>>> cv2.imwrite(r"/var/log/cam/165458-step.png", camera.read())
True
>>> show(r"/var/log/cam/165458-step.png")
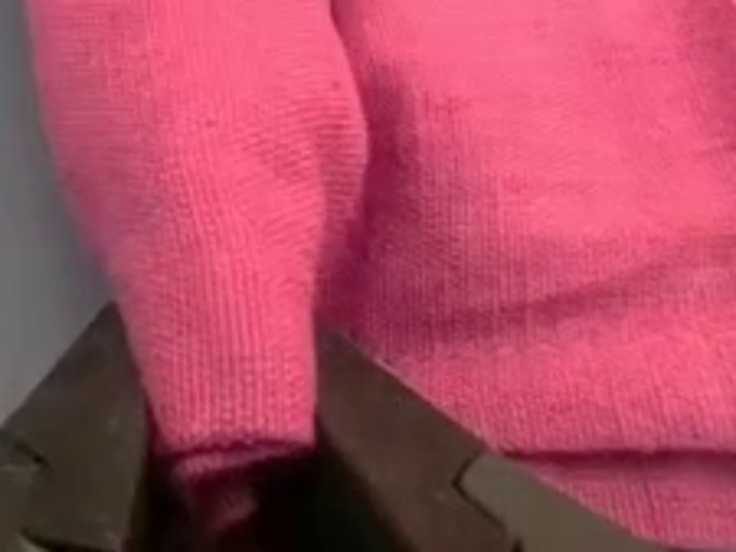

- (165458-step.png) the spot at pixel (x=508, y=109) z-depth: 0.116 m
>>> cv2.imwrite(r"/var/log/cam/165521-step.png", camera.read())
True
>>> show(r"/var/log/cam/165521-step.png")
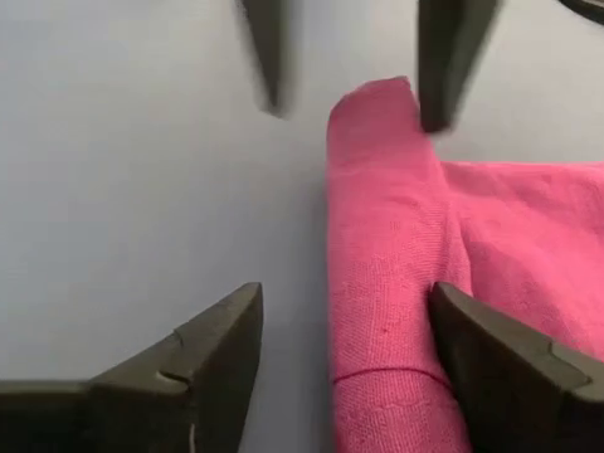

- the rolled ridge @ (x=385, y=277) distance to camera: 0.100 m
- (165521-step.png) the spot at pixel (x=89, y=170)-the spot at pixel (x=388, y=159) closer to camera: The spot at pixel (x=388, y=159)
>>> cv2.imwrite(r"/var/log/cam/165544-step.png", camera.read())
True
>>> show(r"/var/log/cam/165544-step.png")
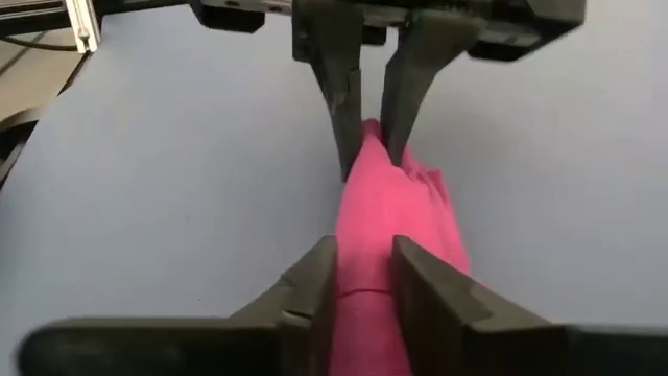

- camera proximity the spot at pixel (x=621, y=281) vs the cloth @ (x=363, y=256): The cloth @ (x=363, y=256)
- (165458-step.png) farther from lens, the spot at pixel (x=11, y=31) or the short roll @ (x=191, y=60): The spot at pixel (x=11, y=31)
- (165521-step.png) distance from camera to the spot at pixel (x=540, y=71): 0.247 m
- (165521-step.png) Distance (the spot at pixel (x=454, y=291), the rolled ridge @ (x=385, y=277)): 0.017 m
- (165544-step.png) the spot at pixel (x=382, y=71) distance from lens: 0.312 m
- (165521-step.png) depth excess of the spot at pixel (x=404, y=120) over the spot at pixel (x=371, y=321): 0.043 m
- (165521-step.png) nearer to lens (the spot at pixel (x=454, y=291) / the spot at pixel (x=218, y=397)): The spot at pixel (x=218, y=397)
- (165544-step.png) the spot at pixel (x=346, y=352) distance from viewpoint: 0.087 m
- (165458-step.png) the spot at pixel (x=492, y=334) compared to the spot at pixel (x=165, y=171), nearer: The spot at pixel (x=165, y=171)
